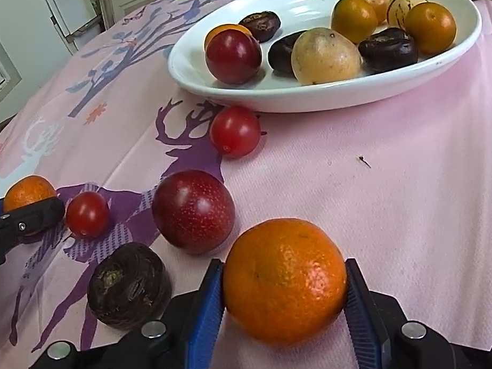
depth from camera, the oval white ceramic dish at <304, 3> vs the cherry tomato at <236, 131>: farther
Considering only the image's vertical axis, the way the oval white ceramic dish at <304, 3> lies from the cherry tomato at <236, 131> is up.
